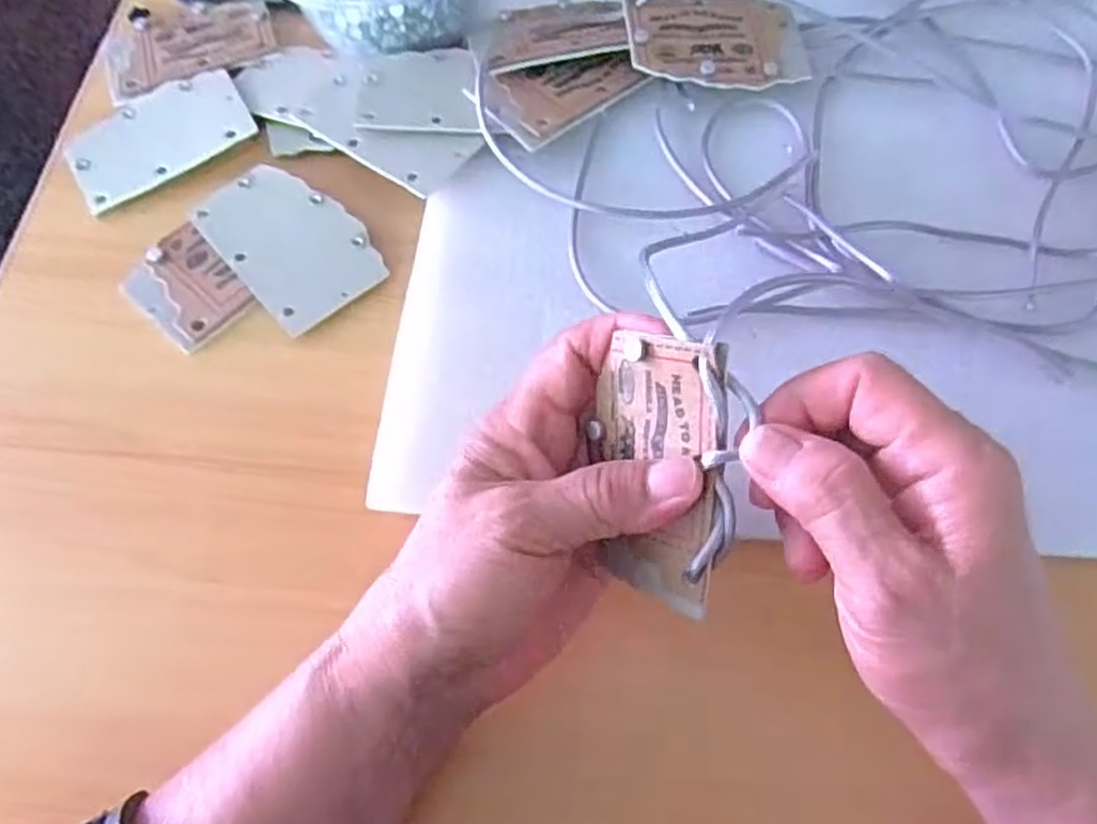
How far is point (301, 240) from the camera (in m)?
0.349
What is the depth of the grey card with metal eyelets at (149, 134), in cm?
37.3
